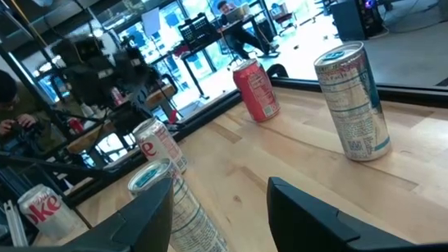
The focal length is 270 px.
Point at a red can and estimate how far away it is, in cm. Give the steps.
Location: (251, 78)
Edges: (243, 63), (270, 118)
Size in the image = √((270 − 243)² + (118 − 63)²) = 61 px
Physical size ≈ 12.6 cm
Depth = focal length × physical size ÷ size in the image = 270 × 12.6 ÷ 61 = 55.8 cm
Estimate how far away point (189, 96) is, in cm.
358.7
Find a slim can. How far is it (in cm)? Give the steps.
Location: (156, 142)
Edges: (147, 157), (173, 139)
Size in the image = √((173 − 147)² + (157 − 139)²) = 32 px
Physical size ≈ 6.4 cm
Depth = focal length × physical size ÷ size in the image = 270 × 6.4 ÷ 32 = 54.0 cm
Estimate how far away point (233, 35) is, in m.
3.622
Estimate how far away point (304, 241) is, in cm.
7.6
